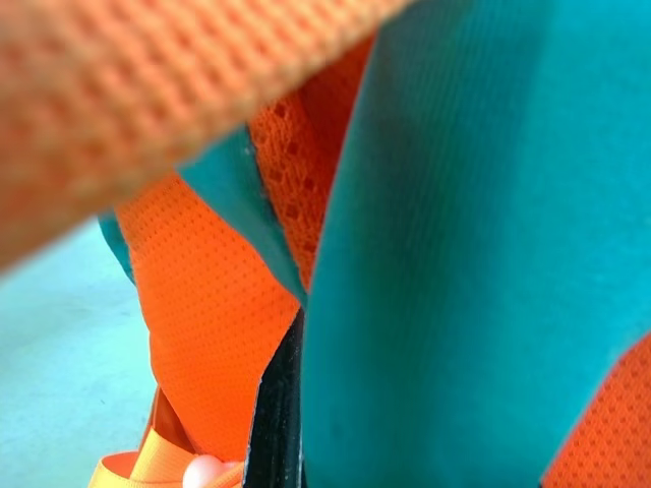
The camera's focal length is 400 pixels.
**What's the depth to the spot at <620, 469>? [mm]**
92

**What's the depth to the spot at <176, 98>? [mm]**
53

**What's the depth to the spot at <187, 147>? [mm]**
57

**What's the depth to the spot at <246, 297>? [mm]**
119

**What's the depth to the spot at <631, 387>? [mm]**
82

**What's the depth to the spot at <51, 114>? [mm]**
37

